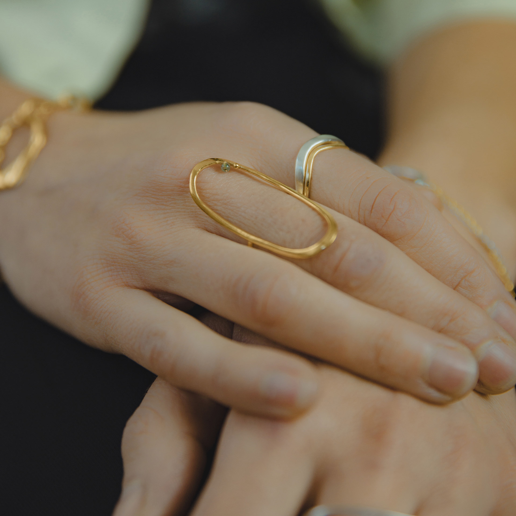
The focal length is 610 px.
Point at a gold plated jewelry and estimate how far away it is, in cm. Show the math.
Pixel: (255, 238)
Opposite edges: (190, 174), (329, 245)
Span in pixels = √((329 - 190)² + (245 - 174)²) = 156 px
Physical span ≈ 4.2 cm
Depth = focal length × physical span / span in pixels = 610 × 4.2 / 156 = 16.4 cm
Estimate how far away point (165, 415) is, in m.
0.161
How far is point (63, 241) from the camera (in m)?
0.189
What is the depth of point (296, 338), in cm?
15.4
